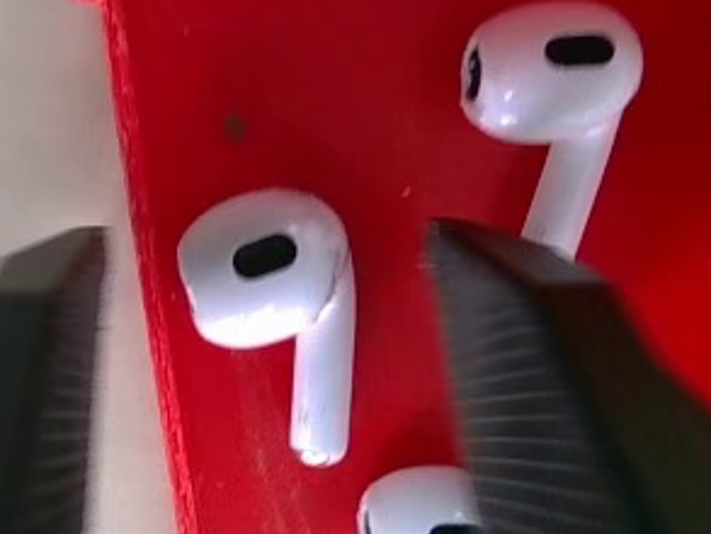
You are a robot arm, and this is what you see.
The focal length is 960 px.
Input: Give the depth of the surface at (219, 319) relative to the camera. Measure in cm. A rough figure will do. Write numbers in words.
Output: ten centimetres
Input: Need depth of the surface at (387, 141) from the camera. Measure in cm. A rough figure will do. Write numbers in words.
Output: twelve centimetres
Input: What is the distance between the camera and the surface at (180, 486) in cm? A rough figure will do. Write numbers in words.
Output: twelve centimetres
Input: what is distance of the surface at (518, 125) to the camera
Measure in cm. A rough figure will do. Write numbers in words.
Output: eleven centimetres
